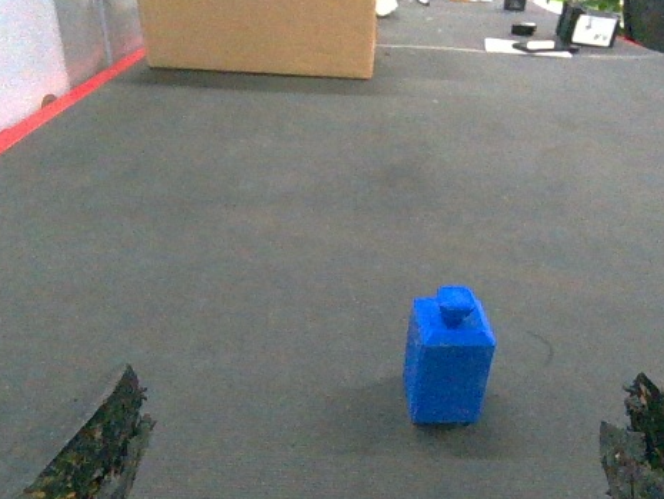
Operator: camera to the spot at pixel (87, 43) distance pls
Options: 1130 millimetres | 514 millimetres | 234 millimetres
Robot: 1130 millimetres
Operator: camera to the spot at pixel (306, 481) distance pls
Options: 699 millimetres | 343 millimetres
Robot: 343 millimetres
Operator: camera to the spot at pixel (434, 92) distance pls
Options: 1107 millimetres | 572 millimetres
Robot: 1107 millimetres
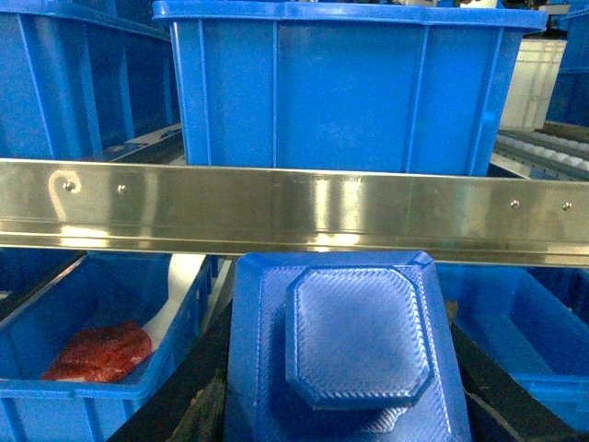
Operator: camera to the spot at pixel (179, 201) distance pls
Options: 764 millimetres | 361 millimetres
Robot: 361 millimetres
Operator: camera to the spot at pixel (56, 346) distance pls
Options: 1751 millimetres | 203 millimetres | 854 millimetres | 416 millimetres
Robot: 854 millimetres
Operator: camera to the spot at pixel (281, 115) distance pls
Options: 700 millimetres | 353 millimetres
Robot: 353 millimetres
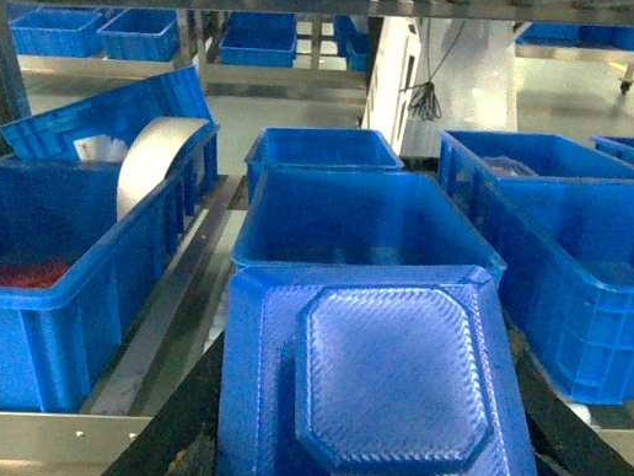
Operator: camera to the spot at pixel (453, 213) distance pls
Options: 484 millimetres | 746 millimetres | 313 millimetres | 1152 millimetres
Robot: 746 millimetres
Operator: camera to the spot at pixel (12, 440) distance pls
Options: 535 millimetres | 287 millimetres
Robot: 535 millimetres
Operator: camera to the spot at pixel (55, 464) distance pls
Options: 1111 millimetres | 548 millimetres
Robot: 548 millimetres
